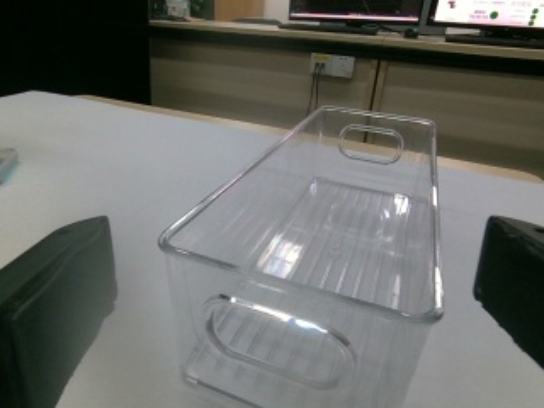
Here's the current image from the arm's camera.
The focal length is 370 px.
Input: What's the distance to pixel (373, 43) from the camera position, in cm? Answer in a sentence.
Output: In this image, the depth of pixel (373, 43) is roughly 112.4 centimeters.
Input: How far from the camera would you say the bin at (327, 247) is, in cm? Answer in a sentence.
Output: The bin at (327, 247) has a depth from the camera of 26.9 centimeters.
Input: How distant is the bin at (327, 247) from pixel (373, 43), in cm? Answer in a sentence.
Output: The Euclidean distance from pixel (373, 43) to the bin at (327, 247) measures 103.4 centimeters.
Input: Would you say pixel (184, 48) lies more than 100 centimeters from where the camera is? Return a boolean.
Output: True
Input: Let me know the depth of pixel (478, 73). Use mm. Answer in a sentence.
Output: Pixel (478, 73) appears at a camera distance of 1333 millimeters.
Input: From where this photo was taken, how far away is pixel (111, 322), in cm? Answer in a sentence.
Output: Pixel (111, 322) appears at a camera distance of 19.6 centimeters.
